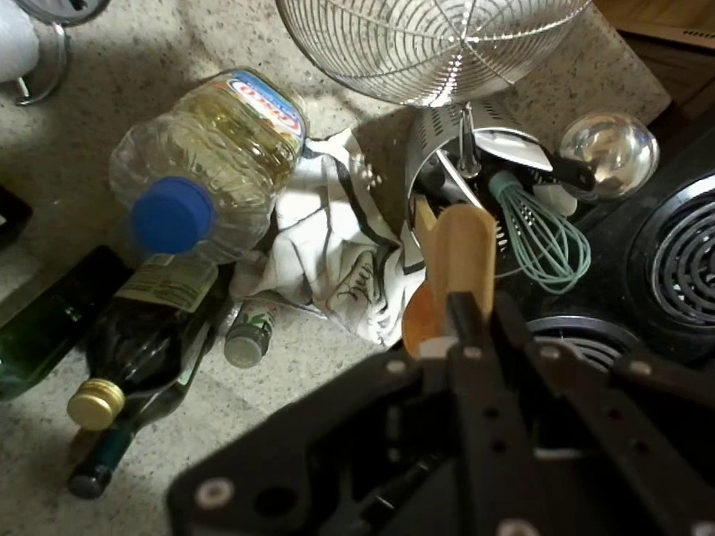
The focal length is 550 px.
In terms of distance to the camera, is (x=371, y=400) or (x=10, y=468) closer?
(x=371, y=400)

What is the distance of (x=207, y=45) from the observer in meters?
0.53

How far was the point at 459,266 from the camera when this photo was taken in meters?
0.16

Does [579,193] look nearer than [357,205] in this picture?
Yes

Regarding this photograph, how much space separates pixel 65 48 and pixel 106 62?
0.04 metres

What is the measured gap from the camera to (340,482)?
0.342 feet

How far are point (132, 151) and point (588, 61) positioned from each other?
1.360 ft

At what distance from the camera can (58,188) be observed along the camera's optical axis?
61.2 centimetres

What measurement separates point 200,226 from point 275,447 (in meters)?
0.24

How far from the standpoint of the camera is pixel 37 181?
2.002ft

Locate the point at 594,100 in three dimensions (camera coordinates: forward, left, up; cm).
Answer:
(52.6, -23.2, 16.3)

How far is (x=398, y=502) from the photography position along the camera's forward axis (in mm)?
90

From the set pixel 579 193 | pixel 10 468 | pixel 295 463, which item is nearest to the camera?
pixel 295 463

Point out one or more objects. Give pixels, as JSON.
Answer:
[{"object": "wire strainer", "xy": [433, 48]}, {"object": "teal whisk", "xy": [522, 207]}, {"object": "ladle", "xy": [608, 152]}, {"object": "orange-brown utensil", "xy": [421, 321]}]

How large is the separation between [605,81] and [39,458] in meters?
0.63

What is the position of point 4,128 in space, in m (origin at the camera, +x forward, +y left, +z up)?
(0.585, 0.367, 0.146)

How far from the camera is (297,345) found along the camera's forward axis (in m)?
0.68

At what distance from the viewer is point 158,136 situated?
13.15 inches
